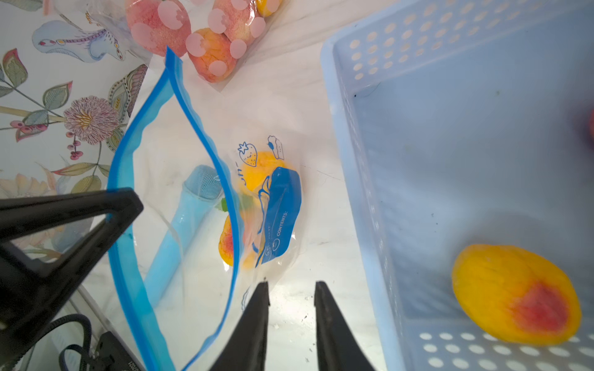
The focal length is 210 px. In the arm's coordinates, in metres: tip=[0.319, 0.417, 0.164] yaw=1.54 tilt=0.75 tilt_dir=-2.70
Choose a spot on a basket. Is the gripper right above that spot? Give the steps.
Basket: at (461, 83)
Where the gripper would land: (342, 252)
Offset right in the image ≈ 0.120 m
Offset up in the image ≈ 0.156 m
Image right, in the arm's axes = (cos(yaw), sin(yaw)) = (cos(1.54), sin(1.54)) = (0.031, 1.000)
Image up, in the arm's axes = (-sin(yaw), cos(yaw)) = (-1.000, 0.031)
Move = offset right × image right + offset up × image up = 0.120 × (0.031, 1.000) + 0.156 × (-1.000, 0.031) = (-0.152, 0.125) m
Target = tip + move = (0.319, 0.417) + (-0.152, 0.125) = (0.167, 0.542) m
Length of the move = √((-0.152)² + 0.125²) = 0.197 m
Lined up (within 0.02 m)? 0.197 ≥ 0.02, so no
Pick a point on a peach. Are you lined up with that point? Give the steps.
Peach: at (209, 53)
Where the gripper would land: (342, 252)
Offset right in the image ≈ -0.154 m
Offset up in the image ≈ 0.231 m
Image right, in the arm's axes = (cos(yaw), sin(yaw)) = (cos(1.54), sin(1.54)) = (0.031, 1.000)
Image up, in the arm's axes = (-sin(yaw), cos(yaw)) = (-1.000, 0.031)
Move = offset right × image right + offset up × image up = -0.154 × (0.031, 1.000) + 0.231 × (-1.000, 0.031) = (-0.236, -0.147) m
Target = tip + move = (0.319, 0.417) + (-0.236, -0.147) = (0.083, 0.270) m
Length of the move = √((-0.236)² + (-0.147)²) = 0.278 m
Lined up (within 0.02 m)? 0.278 ≥ 0.02, so no
